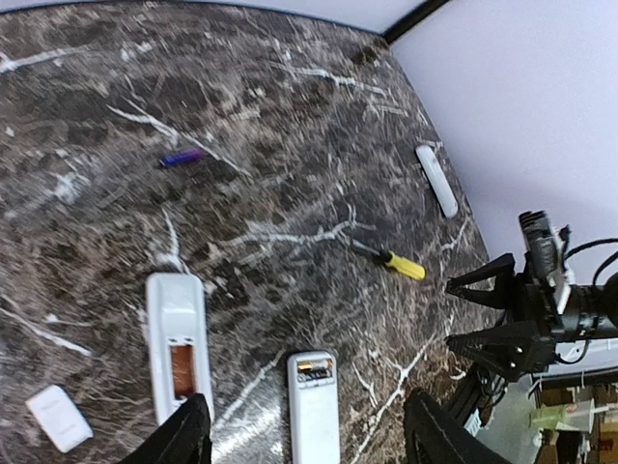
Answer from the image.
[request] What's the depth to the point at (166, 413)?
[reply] I'd estimate 22.2 centimeters.
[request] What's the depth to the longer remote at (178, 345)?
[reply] I'd estimate 24.6 centimeters.
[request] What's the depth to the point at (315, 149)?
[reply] I'd estimate 42.7 centimeters.
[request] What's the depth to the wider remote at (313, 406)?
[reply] I'd estimate 30.2 centimeters.
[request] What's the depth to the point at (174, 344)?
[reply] I'd estimate 24.3 centimeters.
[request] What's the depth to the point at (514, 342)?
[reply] I'd estimate 22.7 centimeters.
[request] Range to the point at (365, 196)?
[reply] Estimated at 46.0 centimeters.
